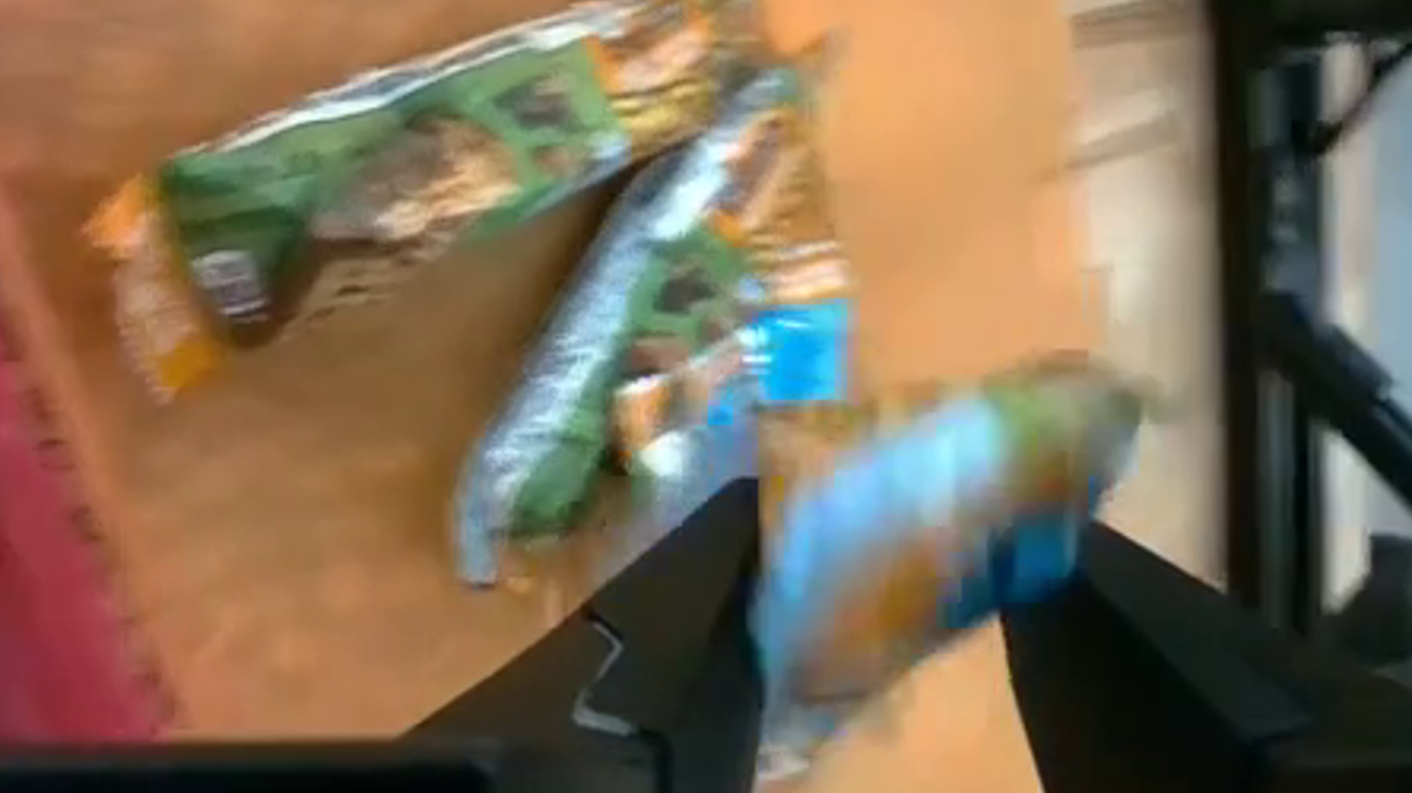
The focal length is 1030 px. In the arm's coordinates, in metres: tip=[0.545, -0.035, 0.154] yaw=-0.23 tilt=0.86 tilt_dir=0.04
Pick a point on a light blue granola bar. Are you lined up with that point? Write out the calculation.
Light blue granola bar: pixel (928, 528)
Where the gripper would land if it went straight down: (360, 388)
Error right in the picture: about -0.018 m, ignoring height (the point only appears right of the landing spot because of the viewpoint)
Error up in the picture: about 0.008 m, ignoring height (the point only appears below the landing spot because of the viewpoint)
Picture right, in the arm's axes = (cos(yaw), sin(yaw)) = (cos(-0.23), sin(-0.23)) = (0.974, -0.228)
Picture up, in the arm's axes = (-sin(yaw), cos(yaw)) = (0.228, 0.974)
Move = error right * picture right + error up * picture up = -0.018 * (0.974, -0.228) + 0.008 * (0.228, 0.974) = (-0.016, 0.012) m
Target = tip + move = (0.545, -0.035) + (-0.016, 0.012) = (0.529, -0.023) m
Length of the move = sqrt((-0.016)^2 + 0.012^2) = 0.02000 m
Lined up (within 0.02 m)? 0.02000 >= 0.02, so no
